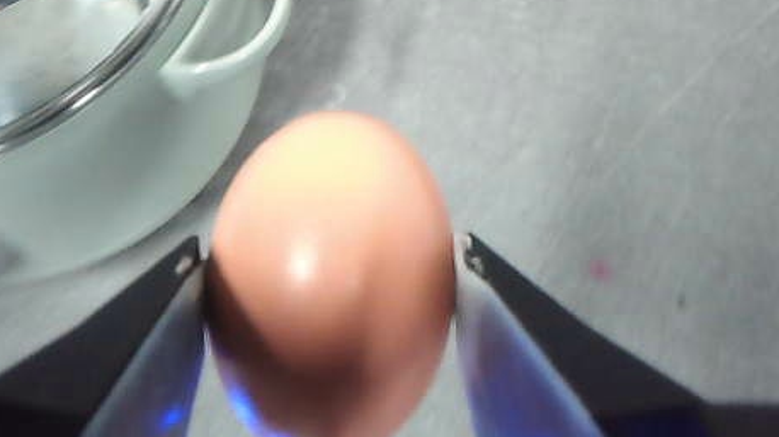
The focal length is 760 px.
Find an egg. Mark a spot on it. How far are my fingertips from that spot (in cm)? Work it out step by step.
Where the fingertips would meet: at (330, 256), depth: about 13.4 cm
Egg: at (330, 259), depth: about 10.8 cm
Forward = object depth - fingertip depth = 10.8 - 13.4 = -2.6 cm
Right of the fingertips: about 0.0 cm
Down from the fingertips: about -0.4 cm
Distance = sqrt(forward^2 + right^2 + down^2) = sqrt((-2.6)^2 + 0.0^2 + (-0.4)^2) = 2.6 cm
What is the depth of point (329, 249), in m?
0.11
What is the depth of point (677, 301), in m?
0.36
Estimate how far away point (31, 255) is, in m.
0.32
